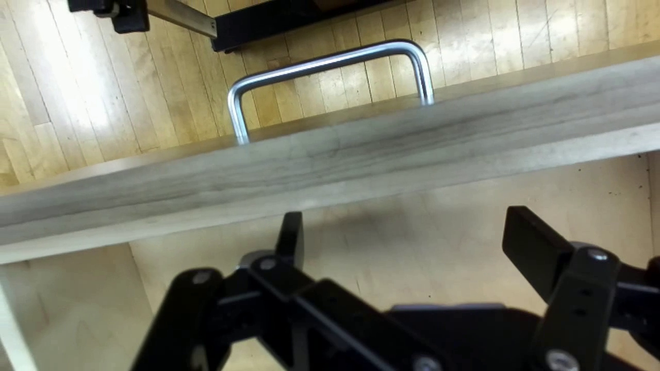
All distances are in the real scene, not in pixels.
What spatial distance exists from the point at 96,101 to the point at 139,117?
0.123m

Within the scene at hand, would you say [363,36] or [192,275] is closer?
[192,275]

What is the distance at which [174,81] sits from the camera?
93.7 cm

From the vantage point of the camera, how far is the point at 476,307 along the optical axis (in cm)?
9.9

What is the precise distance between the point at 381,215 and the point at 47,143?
1122 mm

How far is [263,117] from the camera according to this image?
922 millimetres

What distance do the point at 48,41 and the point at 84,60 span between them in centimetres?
10.9

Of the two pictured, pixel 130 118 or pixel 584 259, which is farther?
pixel 130 118

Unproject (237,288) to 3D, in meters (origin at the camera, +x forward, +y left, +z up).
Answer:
(0.113, 0.028, -0.031)

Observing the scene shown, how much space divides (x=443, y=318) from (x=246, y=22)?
0.840 meters

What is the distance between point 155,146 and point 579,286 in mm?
1032

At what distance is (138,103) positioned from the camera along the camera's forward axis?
96.2 centimetres

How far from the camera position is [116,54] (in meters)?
0.945

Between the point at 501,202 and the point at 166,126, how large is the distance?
2.994 ft

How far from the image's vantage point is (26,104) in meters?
1.011

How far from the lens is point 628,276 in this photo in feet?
0.374

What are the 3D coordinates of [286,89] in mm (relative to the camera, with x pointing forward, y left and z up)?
(900, 110, 229)

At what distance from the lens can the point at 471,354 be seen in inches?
3.27

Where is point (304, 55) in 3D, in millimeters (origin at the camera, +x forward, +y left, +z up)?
(884, 64, 303)

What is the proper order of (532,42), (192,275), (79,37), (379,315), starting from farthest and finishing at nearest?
1. (79,37)
2. (532,42)
3. (192,275)
4. (379,315)

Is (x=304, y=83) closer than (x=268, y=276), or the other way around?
(x=268, y=276)

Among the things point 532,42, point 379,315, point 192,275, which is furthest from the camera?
point 532,42

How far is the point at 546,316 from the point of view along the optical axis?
85 mm
